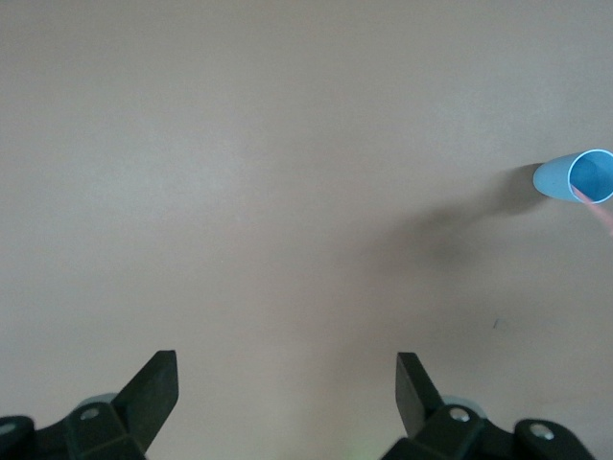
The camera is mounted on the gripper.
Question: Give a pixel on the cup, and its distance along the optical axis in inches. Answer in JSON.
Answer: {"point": [580, 176], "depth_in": 23.4}

